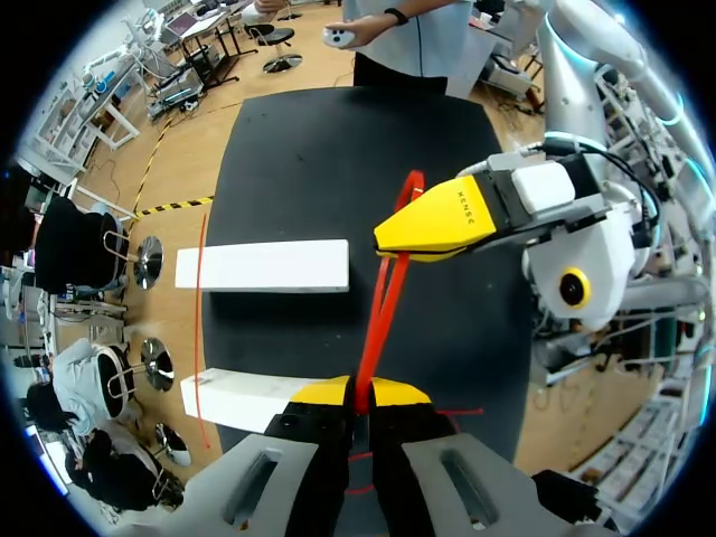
> What's nearer the camera in this picture, the spot at pixel x=411, y=359 or the spot at pixel x=394, y=116? Tell me briefly.
The spot at pixel x=411, y=359 is in front.
> What's the range from the camera to the spot at pixel x=231, y=354 (centimeters)? Tell me briefly.
Maybe 38.3cm.
> Give me the range from the camera to the spot at pixel x=361, y=179. (Unit: centimeters) Tell me briefly.
Maybe 44.2cm.
> How far back from the lens is the spot at pixel x=364, y=120 (centimeters)? Tell me briefly.
That's 46.5cm.
> Estimate depth: the spot at pixel x=185, y=255. (Unit: centimeters) Tell me briefly.
Roughly 29.5cm from the viewpoint.
> How far is the spot at pixel x=394, y=116 located from the spot at pixel x=508, y=365 (centimeters)? Tell me briefly.
I get 61.7cm.
